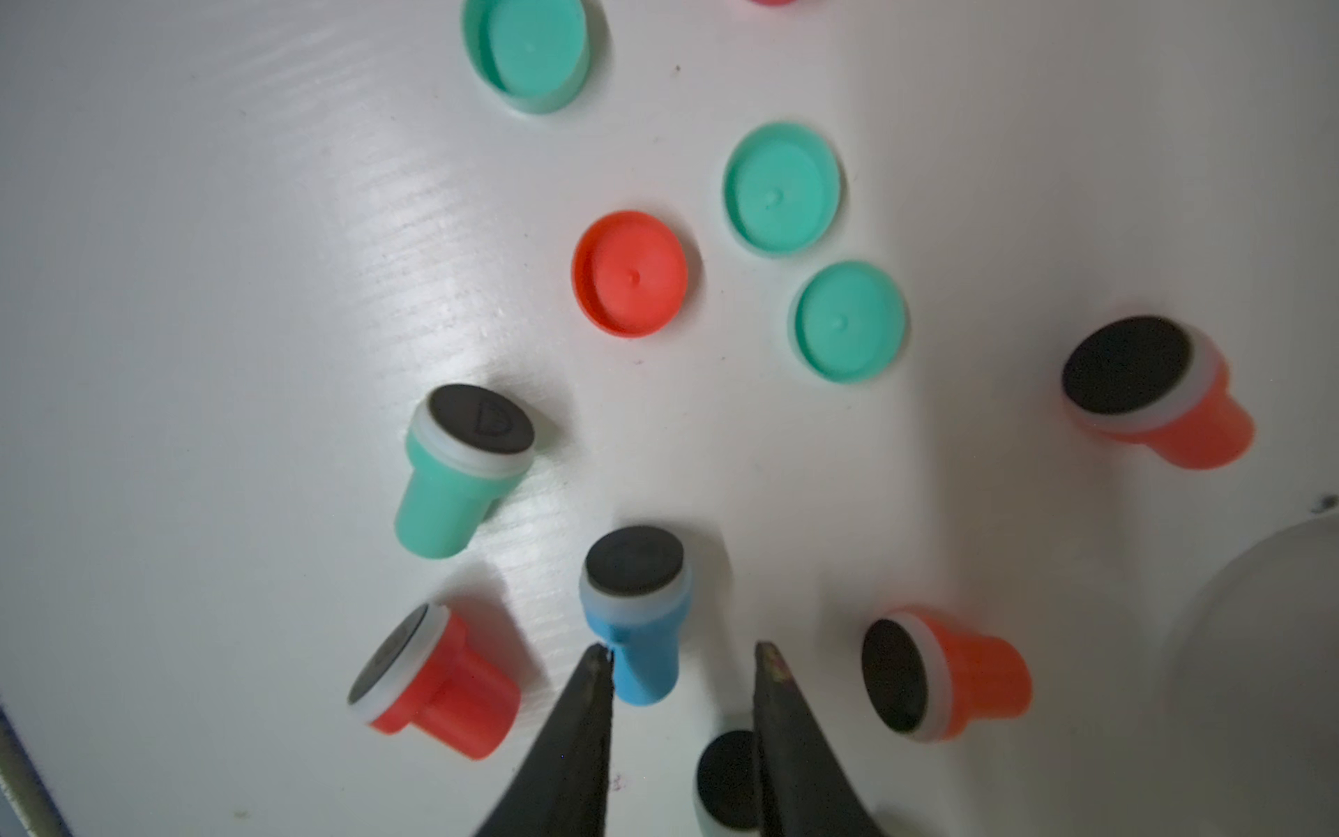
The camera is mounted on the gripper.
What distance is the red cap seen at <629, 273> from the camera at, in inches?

4.4 inches

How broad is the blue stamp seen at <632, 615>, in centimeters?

2.3 centimeters

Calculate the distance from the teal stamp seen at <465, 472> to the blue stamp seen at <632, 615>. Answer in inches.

1.8 inches

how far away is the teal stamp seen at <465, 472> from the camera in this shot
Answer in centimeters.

9.6 centimeters

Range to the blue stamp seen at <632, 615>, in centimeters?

10.3 centimeters

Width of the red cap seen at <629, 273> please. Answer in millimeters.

27 millimeters

